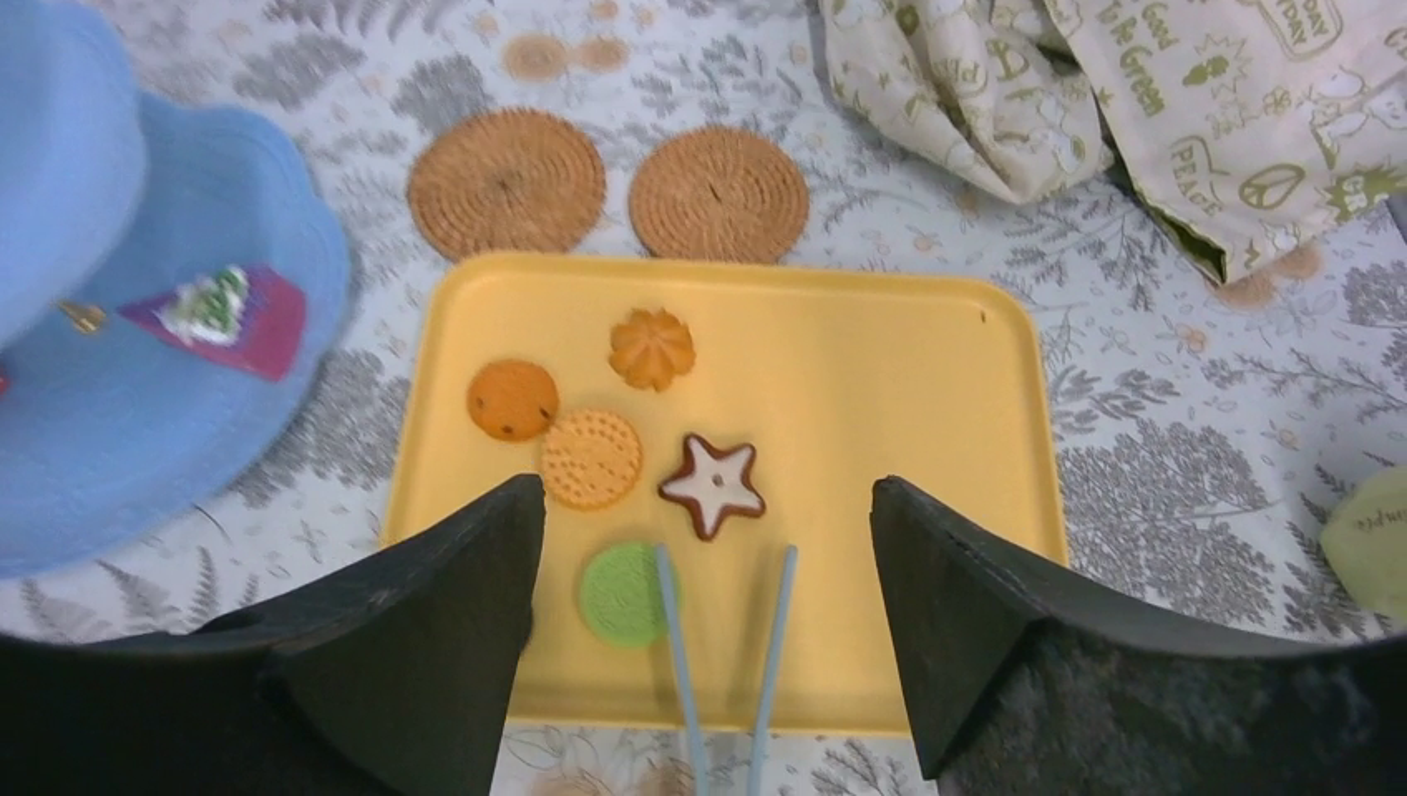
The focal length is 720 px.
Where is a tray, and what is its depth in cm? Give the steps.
Position in the image: (866, 372)
Edges: (717, 728), (737, 266)
Apparent size = √((737 − 717)² + (728 − 266)²) = 462 px
Actual size ≈ 22.1 cm
Depth = focal length × actual size / apparent size = 720 × 22.1 / 462 = 34.4 cm
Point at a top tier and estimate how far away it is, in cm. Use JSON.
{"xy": [70, 128], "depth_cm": 25.1}
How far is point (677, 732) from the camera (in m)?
0.303
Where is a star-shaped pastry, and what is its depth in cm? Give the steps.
Position in the image: (710, 481)
Edges: (665, 480), (764, 499)
Apparent size = √((764 − 665)² + (499 − 480)²) = 101 px
Actual size ≈ 4.6 cm
Depth = focal length × actual size / apparent size = 720 × 4.6 / 101 = 32.8 cm
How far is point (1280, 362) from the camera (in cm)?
38.1
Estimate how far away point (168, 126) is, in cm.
38.5
